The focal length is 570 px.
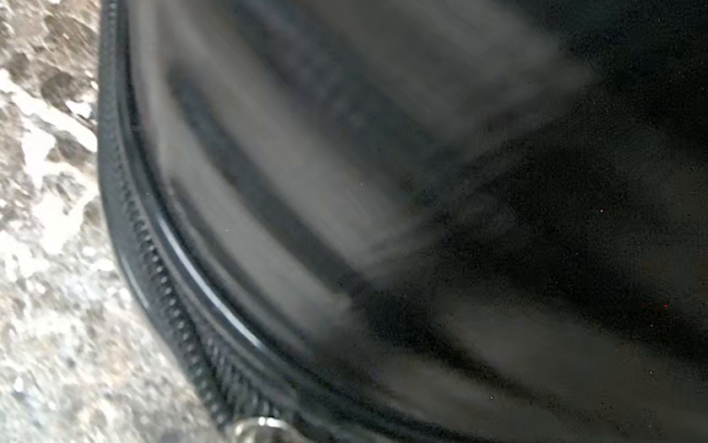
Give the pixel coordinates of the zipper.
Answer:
(155, 256)

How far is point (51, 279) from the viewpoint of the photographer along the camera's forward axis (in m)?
0.183

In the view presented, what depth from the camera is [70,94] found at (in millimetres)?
200

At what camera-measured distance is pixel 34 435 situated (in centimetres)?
17.1

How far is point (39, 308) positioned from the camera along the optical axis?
180 millimetres

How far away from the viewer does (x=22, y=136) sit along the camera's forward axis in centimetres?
19.1

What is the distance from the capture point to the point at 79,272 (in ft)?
0.611

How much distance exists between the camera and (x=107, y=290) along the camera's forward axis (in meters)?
0.187
